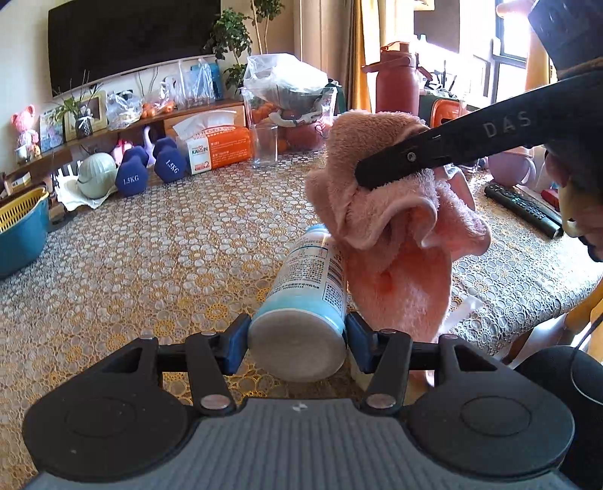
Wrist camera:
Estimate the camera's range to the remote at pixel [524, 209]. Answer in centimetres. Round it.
36 cm.
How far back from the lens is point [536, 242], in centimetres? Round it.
31 cm.
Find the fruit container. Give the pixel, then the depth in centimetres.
[290, 98], 51 cm
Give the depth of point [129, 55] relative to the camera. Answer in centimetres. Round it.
121 cm.
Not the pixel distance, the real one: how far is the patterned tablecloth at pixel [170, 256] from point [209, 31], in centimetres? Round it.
178 cm.
